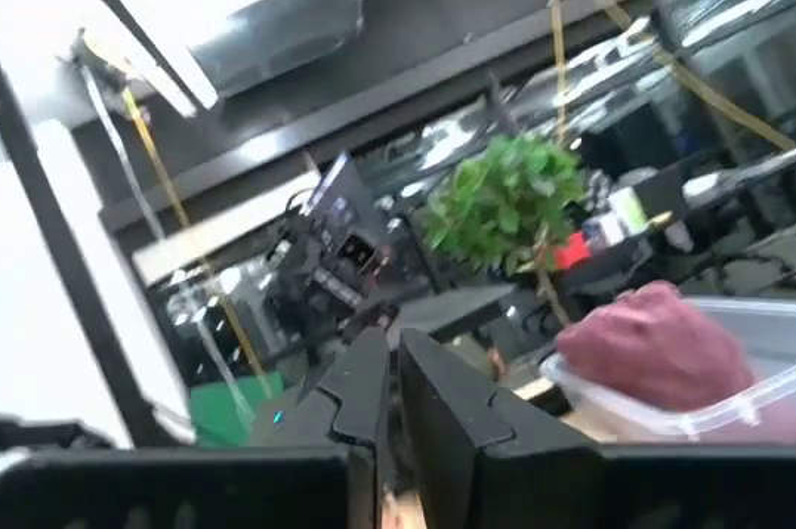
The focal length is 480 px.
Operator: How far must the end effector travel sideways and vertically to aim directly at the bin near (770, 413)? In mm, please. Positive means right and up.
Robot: [265, -147]
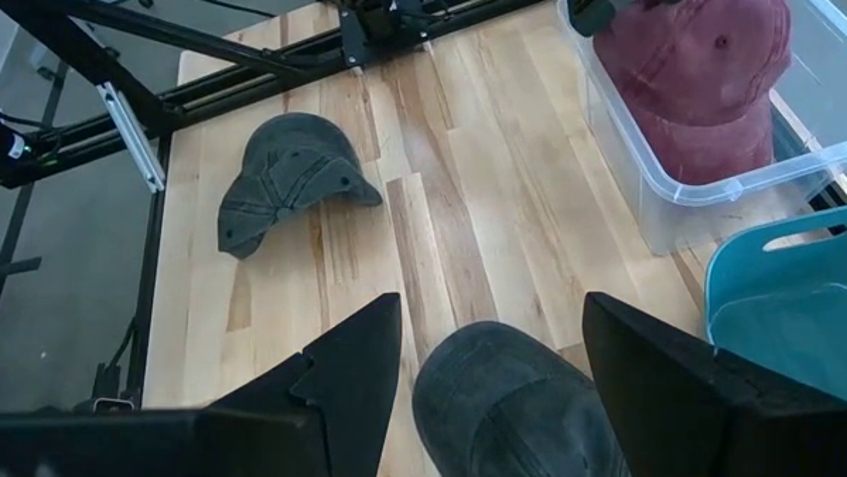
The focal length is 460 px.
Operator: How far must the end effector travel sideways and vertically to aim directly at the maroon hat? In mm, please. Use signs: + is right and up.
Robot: [168, 60]
